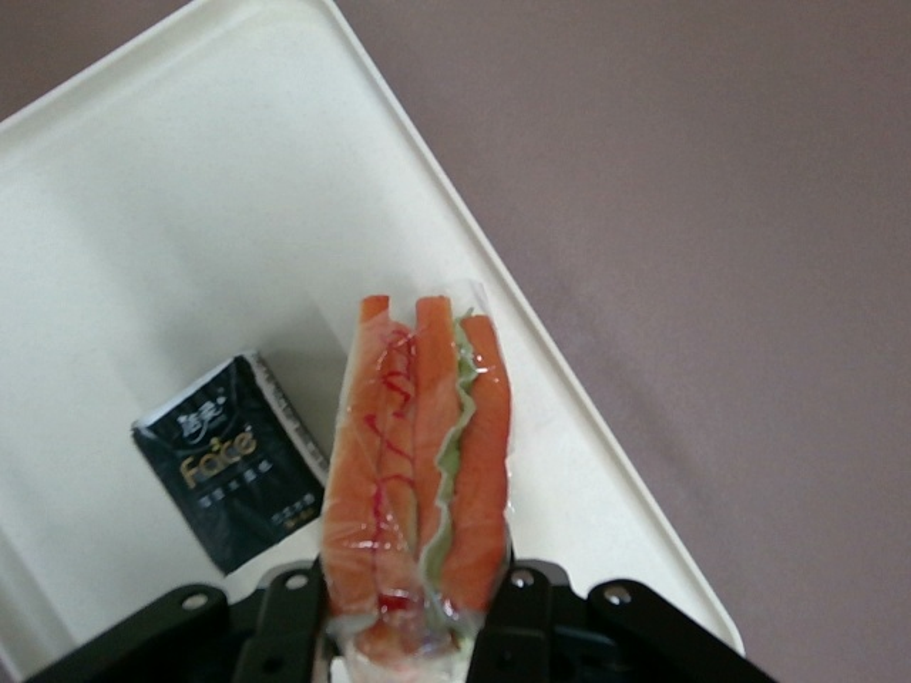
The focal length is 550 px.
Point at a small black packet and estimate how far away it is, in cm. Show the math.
Position in the image: (229, 447)
Edge pixels: (189, 387), (287, 536)
Apparent span = sqrt((287 - 189)**2 + (536 - 387)**2) = 178 px
Actual span ~ 7.1 cm
Depth = focal length * actual span / apparent span = 550 * 7.1 / 178 = 21.9 cm
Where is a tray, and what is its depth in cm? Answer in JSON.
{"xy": [229, 181], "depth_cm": 24.3}
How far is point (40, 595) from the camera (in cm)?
24.1
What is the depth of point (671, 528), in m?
0.242
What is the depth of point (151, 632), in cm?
9.3
